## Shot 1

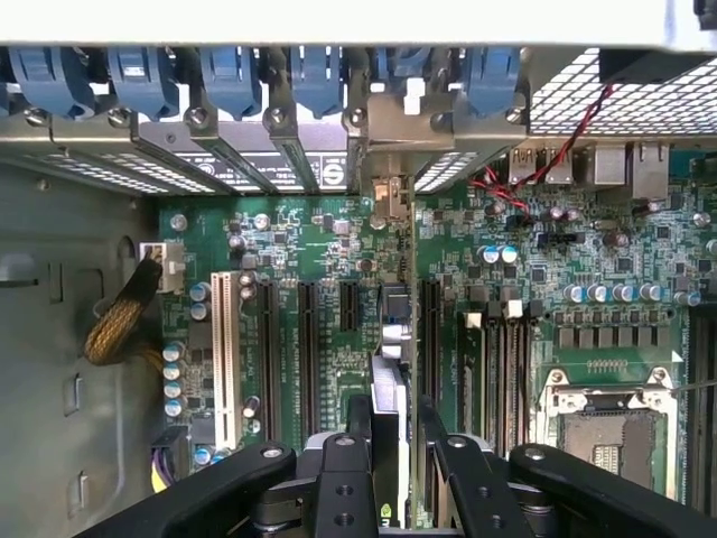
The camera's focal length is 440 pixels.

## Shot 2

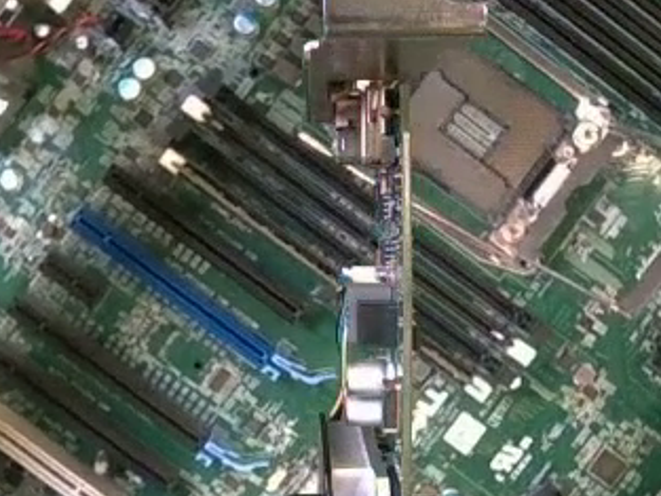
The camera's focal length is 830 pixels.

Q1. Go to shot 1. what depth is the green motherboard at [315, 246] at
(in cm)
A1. Approx. 22.4 cm

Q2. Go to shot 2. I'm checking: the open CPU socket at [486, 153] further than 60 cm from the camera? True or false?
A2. False

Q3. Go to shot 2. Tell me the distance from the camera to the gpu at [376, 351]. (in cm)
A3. Approx. 14.9 cm

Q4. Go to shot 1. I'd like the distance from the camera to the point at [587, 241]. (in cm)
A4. Approx. 22.7 cm

